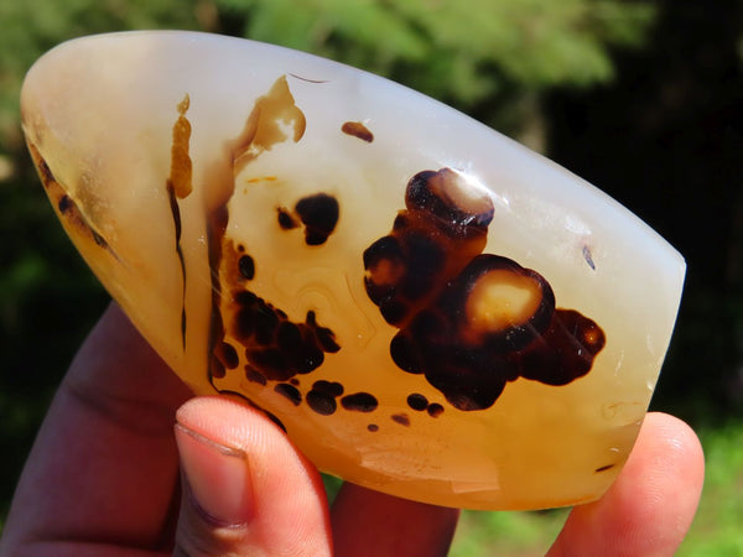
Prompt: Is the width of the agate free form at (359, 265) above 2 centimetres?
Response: yes

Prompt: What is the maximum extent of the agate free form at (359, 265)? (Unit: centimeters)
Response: about 9.0 centimetres

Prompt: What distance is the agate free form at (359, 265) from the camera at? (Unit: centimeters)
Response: about 15.8 centimetres

